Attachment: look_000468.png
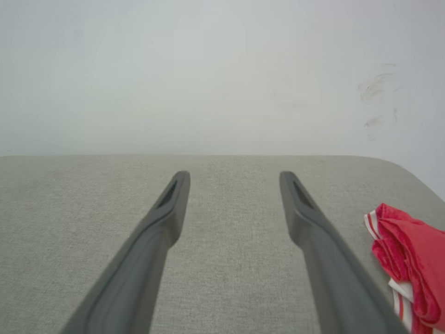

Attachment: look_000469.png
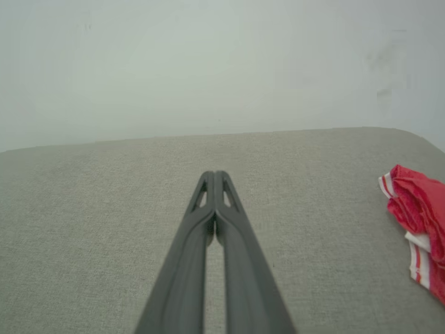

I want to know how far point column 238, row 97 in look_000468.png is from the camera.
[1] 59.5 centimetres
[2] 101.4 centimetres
1
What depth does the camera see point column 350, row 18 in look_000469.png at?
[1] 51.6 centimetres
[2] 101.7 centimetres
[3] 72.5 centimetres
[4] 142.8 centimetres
1
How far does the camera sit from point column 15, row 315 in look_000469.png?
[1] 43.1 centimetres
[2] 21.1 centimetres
2
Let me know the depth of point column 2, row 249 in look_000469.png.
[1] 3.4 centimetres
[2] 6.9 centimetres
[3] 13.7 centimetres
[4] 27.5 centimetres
4
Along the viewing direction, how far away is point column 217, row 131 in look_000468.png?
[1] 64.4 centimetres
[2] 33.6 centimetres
1
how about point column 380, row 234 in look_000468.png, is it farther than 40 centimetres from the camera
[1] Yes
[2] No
2
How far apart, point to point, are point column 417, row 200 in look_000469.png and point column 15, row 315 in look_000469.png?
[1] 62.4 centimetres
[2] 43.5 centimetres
2
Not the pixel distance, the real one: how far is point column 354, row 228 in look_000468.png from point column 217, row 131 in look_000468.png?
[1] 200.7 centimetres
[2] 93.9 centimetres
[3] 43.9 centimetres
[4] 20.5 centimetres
3
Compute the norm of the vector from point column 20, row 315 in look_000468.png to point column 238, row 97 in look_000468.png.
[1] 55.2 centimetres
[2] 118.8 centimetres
1
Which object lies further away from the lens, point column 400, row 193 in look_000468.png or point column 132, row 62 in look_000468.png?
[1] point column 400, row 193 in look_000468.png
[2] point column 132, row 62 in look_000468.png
2
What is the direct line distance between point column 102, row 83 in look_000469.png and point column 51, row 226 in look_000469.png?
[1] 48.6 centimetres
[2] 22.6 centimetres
1
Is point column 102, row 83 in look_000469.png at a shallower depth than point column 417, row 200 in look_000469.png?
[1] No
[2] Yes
1
